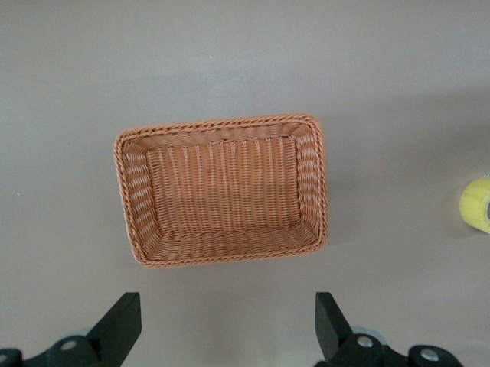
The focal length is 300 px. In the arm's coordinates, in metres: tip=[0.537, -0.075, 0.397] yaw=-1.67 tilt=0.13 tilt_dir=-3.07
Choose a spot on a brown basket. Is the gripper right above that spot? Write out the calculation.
Brown basket: at (318, 184)
Spot straight below the gripper: (236, 174)
Gap right in the picture: about 0.136 m
Gap up in the picture: about -0.011 m
Picture right, in the arm's axes = (cos(yaw), sin(yaw)) = (cos(-1.67), sin(-1.67)) = (-0.099, -0.995)
Picture up, in the arm's axes = (-sin(yaw), cos(yaw)) = (0.995, -0.099)
Move = gap right * picture right + gap up * picture up = 0.136 * (-0.099, -0.995) + (-0.011) * (0.995, -0.099) = (-0.024, -0.134) m
Goal = tip + move = (0.537, -0.075) + (-0.024, -0.134) = (0.513, -0.209) m
Length of the move = sqrt((-0.024)^2 + (-0.134)^2) = 0.136 m
Lined up (within 0.02 m)? 0.136 >= 0.02, so no
